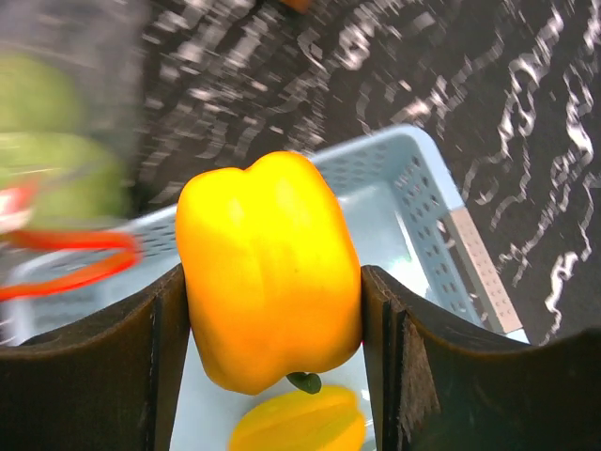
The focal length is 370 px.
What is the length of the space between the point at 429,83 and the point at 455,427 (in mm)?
335

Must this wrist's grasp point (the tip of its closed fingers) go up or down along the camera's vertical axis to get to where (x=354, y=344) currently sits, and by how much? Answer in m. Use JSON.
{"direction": "down", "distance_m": 0.023}

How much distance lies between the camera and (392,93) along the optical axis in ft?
1.115

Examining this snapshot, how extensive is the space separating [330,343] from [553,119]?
0.326 meters

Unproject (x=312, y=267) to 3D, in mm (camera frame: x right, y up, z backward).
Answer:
(3, -12, -116)

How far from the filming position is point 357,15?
358 millimetres

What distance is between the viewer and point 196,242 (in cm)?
11.5

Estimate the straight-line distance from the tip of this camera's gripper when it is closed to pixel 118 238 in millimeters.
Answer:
111

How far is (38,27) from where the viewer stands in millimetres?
377

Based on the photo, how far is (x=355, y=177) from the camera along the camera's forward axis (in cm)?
28.7

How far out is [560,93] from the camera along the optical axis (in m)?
0.330

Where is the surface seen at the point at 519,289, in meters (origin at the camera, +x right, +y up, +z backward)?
(0.178, -0.050, -0.298)

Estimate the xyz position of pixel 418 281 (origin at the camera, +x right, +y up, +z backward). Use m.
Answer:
(0.096, -0.043, -0.301)

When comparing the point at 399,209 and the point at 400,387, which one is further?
the point at 399,209

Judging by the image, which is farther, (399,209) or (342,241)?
(399,209)

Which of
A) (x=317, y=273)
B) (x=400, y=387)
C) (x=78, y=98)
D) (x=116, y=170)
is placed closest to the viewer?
(x=400, y=387)

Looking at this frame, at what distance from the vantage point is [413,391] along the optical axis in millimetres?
81

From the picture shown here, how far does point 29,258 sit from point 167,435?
21.1 centimetres

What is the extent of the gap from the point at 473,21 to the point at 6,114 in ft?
1.340

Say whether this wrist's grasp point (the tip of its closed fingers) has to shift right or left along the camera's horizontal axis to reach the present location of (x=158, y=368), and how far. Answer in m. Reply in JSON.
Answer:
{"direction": "left", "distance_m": 0.028}

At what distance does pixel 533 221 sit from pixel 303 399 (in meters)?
0.237

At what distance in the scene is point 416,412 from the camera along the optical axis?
8.0 centimetres

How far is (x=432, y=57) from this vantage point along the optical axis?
1.131ft

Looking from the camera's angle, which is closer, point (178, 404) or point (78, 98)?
point (178, 404)

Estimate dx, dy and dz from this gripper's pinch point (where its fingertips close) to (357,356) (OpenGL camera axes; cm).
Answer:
(5.3, -8.5, -14.4)

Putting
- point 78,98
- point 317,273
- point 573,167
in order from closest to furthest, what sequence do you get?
point 317,273
point 573,167
point 78,98

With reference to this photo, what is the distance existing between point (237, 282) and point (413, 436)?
6.2cm
